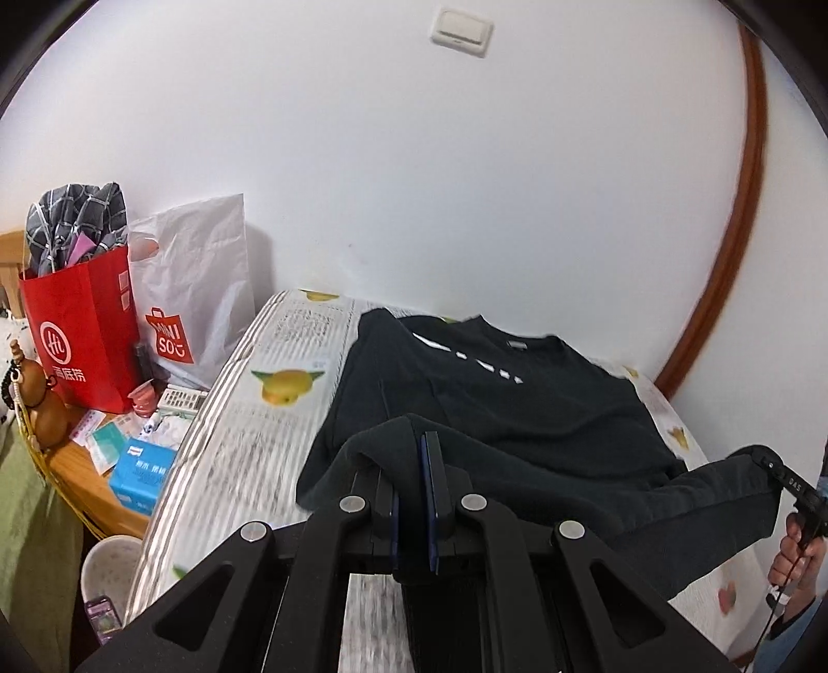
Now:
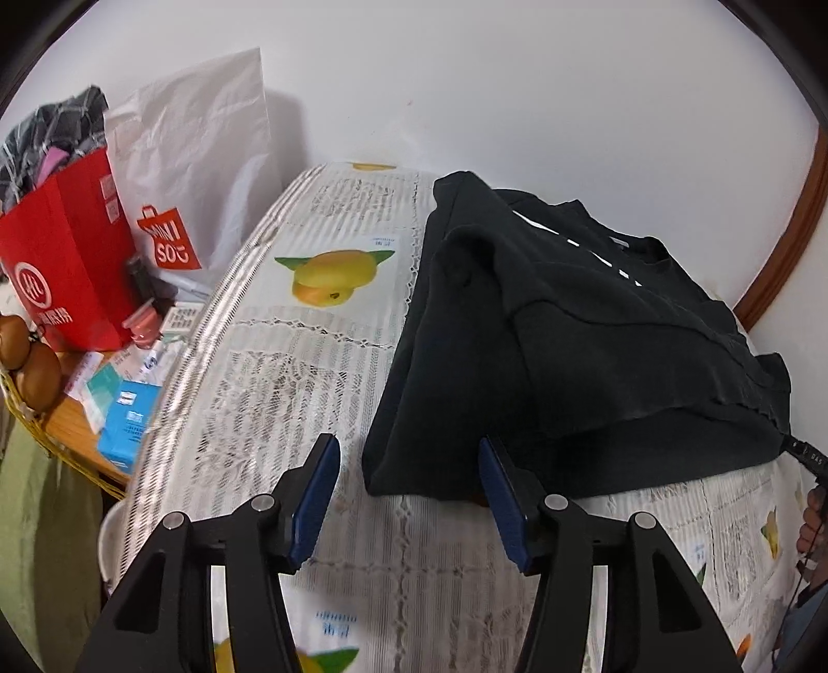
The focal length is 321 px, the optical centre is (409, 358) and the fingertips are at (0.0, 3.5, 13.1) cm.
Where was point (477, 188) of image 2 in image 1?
[387, 322]
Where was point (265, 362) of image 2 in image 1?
[245, 435]
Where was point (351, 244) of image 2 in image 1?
[299, 365]
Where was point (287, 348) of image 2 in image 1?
[258, 428]
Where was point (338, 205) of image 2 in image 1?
[293, 332]
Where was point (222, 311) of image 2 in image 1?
[219, 402]
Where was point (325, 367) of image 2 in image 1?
[279, 441]
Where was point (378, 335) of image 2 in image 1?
[310, 425]
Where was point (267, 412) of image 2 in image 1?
[246, 461]
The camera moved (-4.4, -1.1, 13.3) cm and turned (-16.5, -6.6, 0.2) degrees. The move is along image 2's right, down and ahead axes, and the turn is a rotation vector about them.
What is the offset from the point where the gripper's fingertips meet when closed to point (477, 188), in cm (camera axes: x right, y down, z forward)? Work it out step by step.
In image 1: (387, 322)
Lens distortion: too large to triangulate
Estimated depth ≈ 26.1 cm
Right of the camera ≈ 6.3 cm
Down from the camera ≈ -15.7 cm
Offset = (right, down, depth) - fingertips = (6.3, -15.7, 26.1) - (0.0, 3.5, 13.1) = (6.3, -19.2, 13.0) cm
Between the fingers? no
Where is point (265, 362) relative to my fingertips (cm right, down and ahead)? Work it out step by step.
In image 1: (245, 435)
Lens distortion: too large to triangulate
Estimated depth ≈ 15.7 cm
Right of the camera ≈ -7.6 cm
Down from the camera ≈ 0.2 cm
Offset = (right, down, depth) - fingertips = (-7.6, 0.2, 15.7) - (0.0, 3.5, 13.1) = (-7.6, -3.3, 2.6) cm
Between the fingers? no
